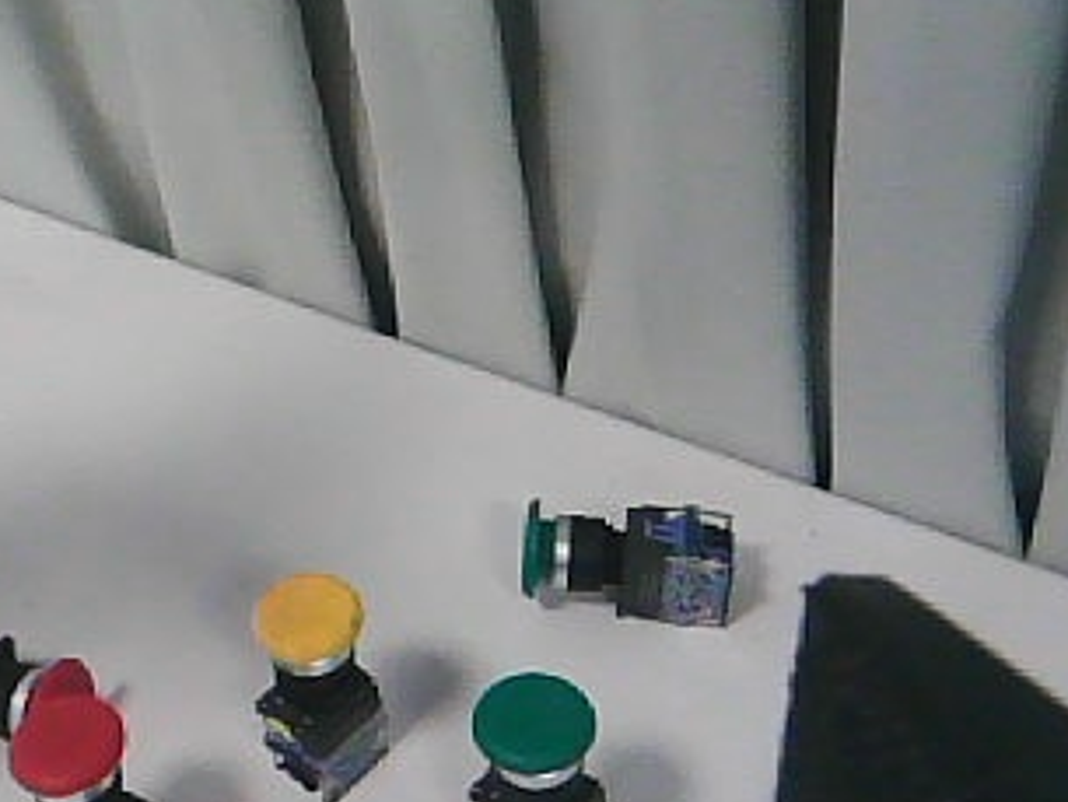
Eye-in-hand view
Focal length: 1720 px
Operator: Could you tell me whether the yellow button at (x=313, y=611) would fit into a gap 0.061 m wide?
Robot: yes
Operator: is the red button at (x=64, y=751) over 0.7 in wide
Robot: yes
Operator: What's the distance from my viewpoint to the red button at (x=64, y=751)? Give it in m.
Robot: 0.552 m, roughly.
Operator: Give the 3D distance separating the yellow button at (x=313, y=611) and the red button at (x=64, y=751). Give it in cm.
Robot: Close to 9.3 cm.
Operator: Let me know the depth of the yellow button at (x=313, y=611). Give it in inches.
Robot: Looks like 22.7 in.
